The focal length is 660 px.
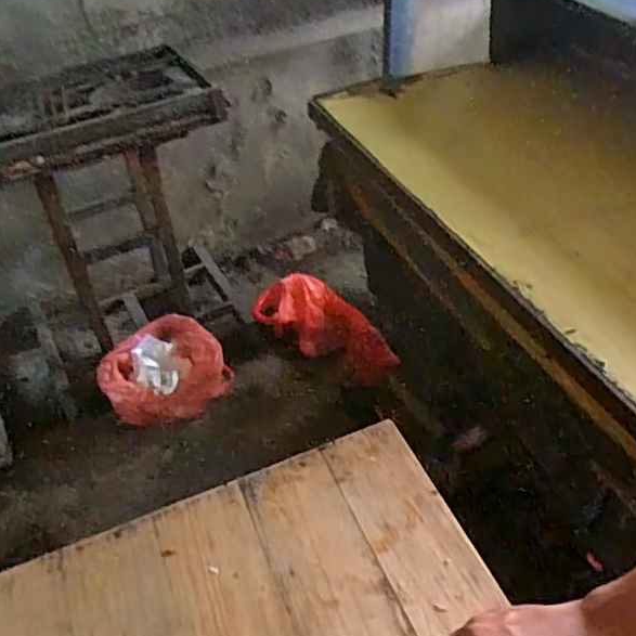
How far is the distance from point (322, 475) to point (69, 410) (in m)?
1.079

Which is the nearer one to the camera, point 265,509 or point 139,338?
point 265,509

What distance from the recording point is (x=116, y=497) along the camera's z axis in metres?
1.594

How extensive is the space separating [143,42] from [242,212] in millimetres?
551

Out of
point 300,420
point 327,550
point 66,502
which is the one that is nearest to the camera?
point 327,550

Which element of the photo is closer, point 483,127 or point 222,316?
point 483,127

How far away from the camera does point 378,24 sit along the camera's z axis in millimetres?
1884

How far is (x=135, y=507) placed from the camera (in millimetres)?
1606

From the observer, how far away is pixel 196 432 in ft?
5.425

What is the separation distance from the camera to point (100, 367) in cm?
159.2

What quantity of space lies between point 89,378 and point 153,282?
1.438 ft

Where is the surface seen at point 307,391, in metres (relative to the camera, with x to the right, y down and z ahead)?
(-0.028, 0.191, 1.715)

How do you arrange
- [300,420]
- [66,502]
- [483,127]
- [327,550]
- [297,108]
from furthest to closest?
[297,108] > [300,420] > [66,502] > [483,127] > [327,550]

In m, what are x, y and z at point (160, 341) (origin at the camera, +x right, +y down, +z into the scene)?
(-0.401, 0.061, 1.698)

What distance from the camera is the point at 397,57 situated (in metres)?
2.140

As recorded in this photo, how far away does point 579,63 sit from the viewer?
126.7cm

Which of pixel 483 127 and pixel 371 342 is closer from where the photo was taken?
pixel 483 127

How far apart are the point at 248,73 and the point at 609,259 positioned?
3.945 feet

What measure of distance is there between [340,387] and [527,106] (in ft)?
2.654

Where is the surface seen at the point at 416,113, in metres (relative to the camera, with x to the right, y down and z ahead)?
(0.191, -0.396, 1.288)

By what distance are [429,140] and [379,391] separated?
0.679 metres

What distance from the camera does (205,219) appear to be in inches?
80.47

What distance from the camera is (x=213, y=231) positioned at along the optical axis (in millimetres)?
2056
